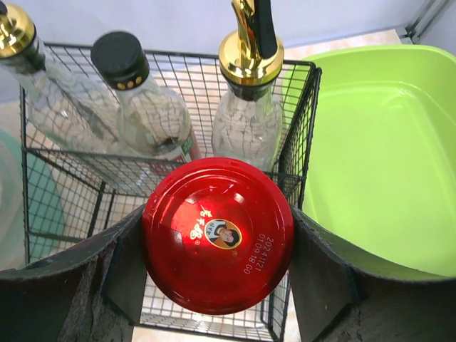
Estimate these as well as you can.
Question: please estimate depth for the red-lidded jar at 217,219
Answer in inches. No need to be exact. Number only.
Answer: 5

Question: Would you say the red-lidded jar at 217,219 is wider than 2 inches?
Answer: yes

Question: So how far is the small bottle at 154,124 from the red-lidded jar at 217,219, in inches? No need to be exact. Number only.
Answer: 6

